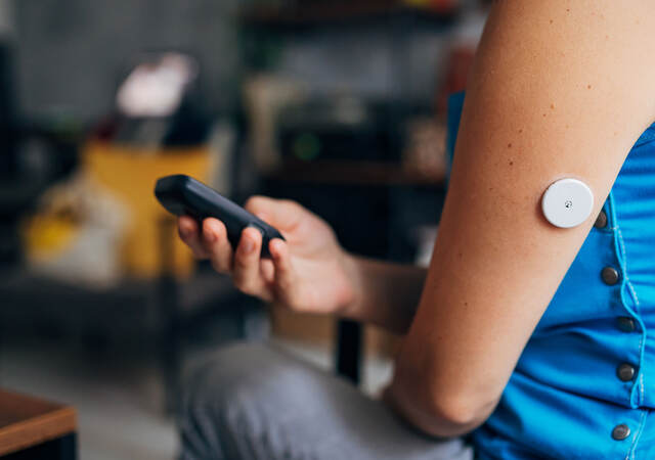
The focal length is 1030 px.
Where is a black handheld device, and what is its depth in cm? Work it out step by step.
Pixel: (210, 205)
Opposite edges: (157, 182), (282, 239)
Size in pixels = √((282 - 157)² + (239 - 182)²) = 137 px
Physical size ≈ 11.8 cm
Distance = focal length · physical size / size in pixels = 1030 · 11.8 / 137 = 88.7 cm
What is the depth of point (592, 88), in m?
0.802
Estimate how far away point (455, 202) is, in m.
0.843
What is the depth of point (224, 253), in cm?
91.1
